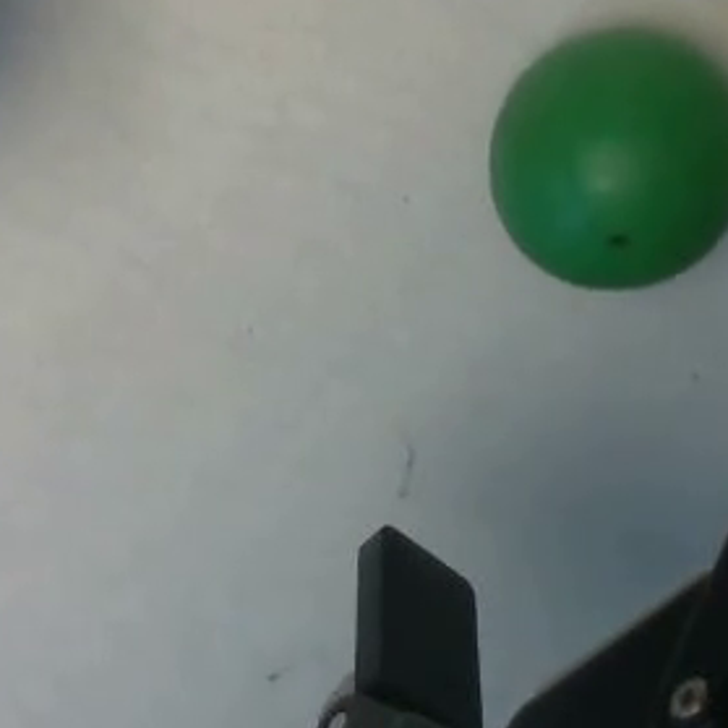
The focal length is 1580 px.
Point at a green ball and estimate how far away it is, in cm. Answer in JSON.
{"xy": [619, 150], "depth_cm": 25.8}
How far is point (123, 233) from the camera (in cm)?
31.1
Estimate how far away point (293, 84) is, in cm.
28.9
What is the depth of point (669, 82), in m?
0.260
